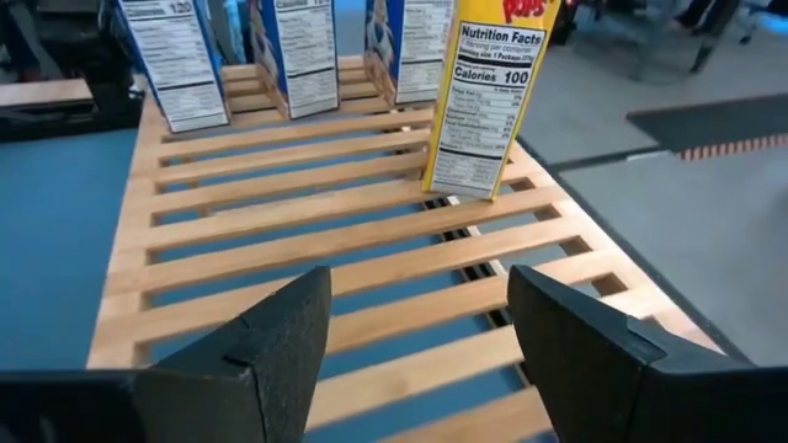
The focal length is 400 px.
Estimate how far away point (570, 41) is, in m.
3.21
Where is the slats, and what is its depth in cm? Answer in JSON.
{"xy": [308, 240], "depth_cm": 20.2}
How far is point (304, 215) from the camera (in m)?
0.22
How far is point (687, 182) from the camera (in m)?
1.85
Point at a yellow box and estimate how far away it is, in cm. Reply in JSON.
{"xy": [486, 99], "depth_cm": 18.3}
